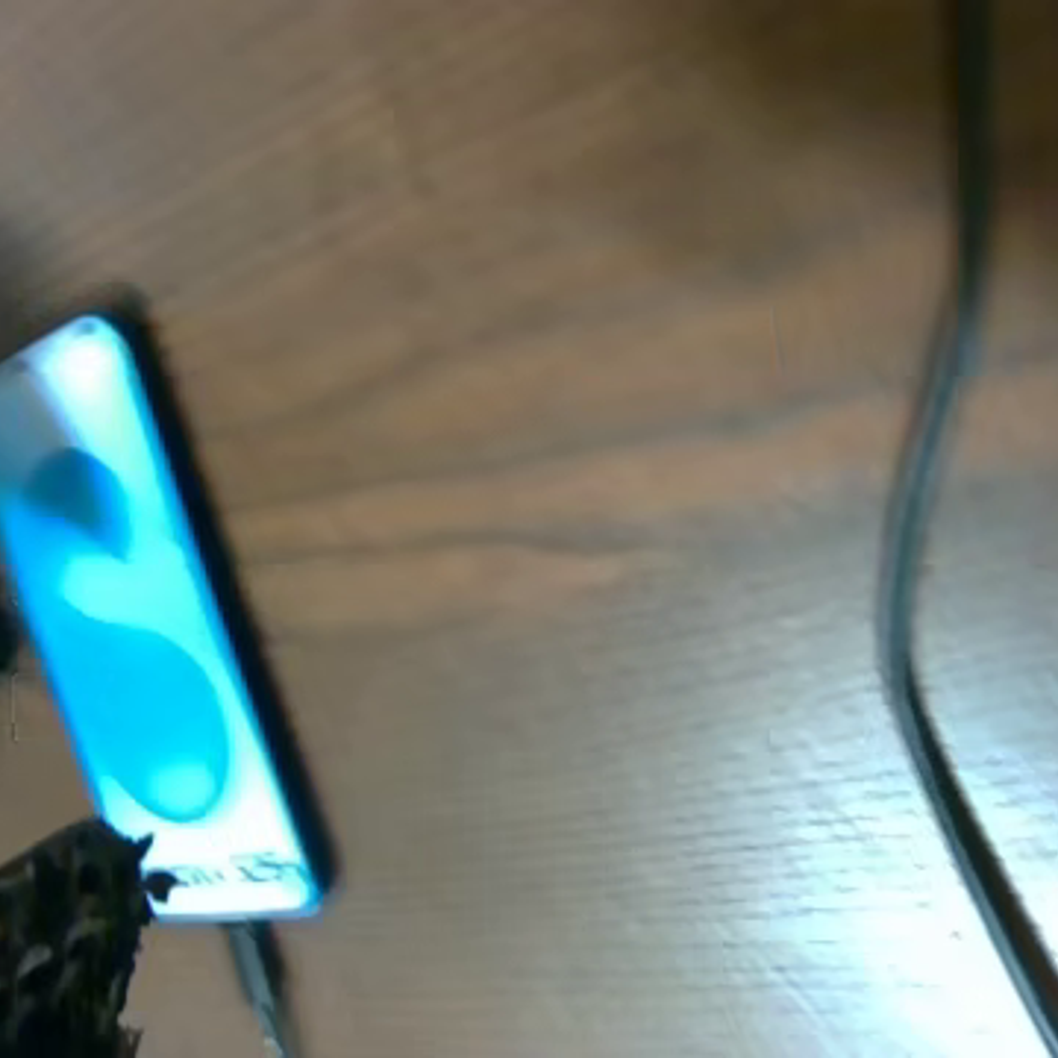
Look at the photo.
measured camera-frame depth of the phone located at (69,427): 0.233m
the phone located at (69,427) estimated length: 0.156m
